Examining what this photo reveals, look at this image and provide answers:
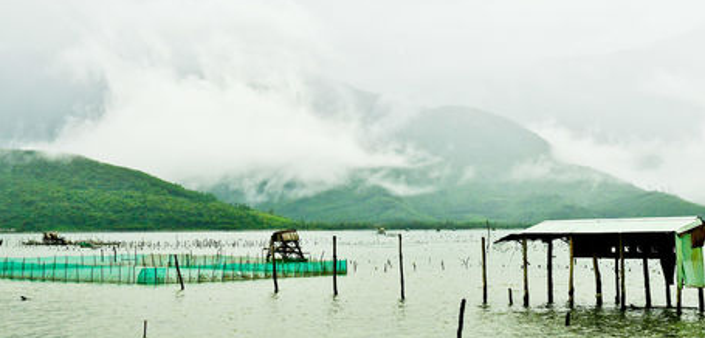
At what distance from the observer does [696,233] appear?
40546 mm

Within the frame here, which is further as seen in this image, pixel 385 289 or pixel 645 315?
pixel 385 289

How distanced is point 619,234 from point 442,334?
1313cm

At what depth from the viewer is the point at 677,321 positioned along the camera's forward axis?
38.2m

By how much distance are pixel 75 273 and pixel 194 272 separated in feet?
38.8

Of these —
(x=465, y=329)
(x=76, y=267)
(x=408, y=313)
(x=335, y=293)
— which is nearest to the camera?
(x=465, y=329)

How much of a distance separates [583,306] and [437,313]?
10.8 meters

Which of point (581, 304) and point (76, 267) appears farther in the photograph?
point (76, 267)

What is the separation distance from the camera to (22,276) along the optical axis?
67390mm

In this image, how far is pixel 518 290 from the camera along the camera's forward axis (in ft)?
188

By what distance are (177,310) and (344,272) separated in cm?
3232

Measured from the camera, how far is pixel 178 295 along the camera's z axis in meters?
53.9

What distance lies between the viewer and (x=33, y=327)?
127ft

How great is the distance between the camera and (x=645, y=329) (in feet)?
118

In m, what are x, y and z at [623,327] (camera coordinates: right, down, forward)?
(15.11, 8.85, 36.52)

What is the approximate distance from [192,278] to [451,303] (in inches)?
1037

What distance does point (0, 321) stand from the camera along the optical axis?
135 ft

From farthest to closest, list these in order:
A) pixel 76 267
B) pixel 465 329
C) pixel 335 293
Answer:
pixel 76 267 > pixel 335 293 > pixel 465 329

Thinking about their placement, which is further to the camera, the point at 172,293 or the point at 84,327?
the point at 172,293

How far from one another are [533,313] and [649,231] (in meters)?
8.95

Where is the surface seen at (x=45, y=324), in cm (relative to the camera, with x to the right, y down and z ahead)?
(-1838, 934, 3992)

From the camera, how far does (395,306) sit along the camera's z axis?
48.2m

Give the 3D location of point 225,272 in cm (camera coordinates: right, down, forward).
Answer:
(-1303, 1059, 6810)
